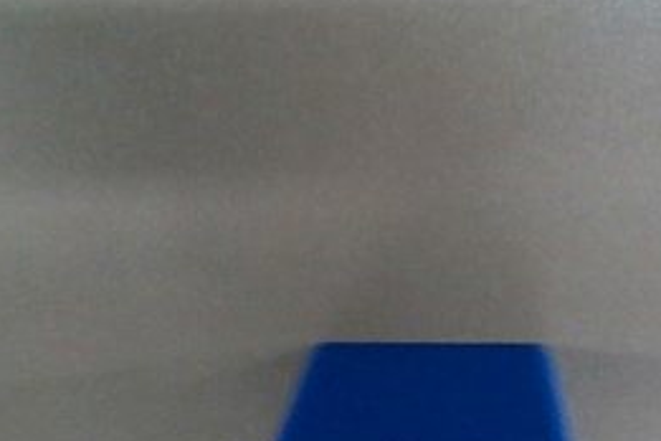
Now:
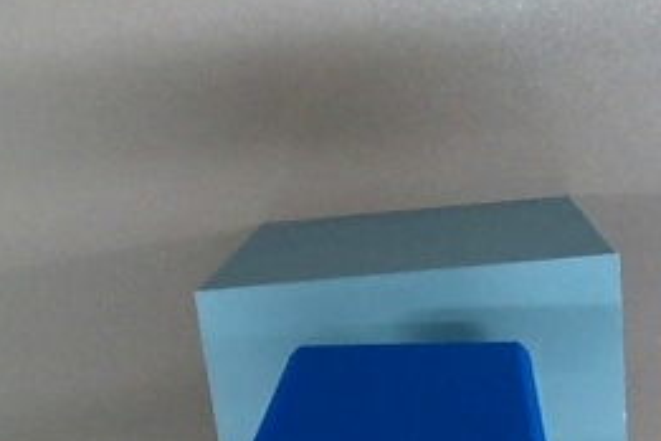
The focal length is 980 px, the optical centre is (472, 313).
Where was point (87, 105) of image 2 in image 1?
out of view
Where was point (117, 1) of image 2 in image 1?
out of view
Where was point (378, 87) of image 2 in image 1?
out of view
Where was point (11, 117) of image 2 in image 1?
out of view
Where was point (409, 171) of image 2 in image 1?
out of view
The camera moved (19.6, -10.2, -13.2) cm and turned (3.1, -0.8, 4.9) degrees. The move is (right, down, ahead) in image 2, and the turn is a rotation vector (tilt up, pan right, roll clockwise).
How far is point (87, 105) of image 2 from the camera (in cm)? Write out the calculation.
Same point in image 1: out of view, so can't triangulate
Depth ~ 27.0 cm
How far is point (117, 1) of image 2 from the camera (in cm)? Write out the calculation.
Same point in image 1: out of view, so can't triangulate
Depth ~ 26.3 cm
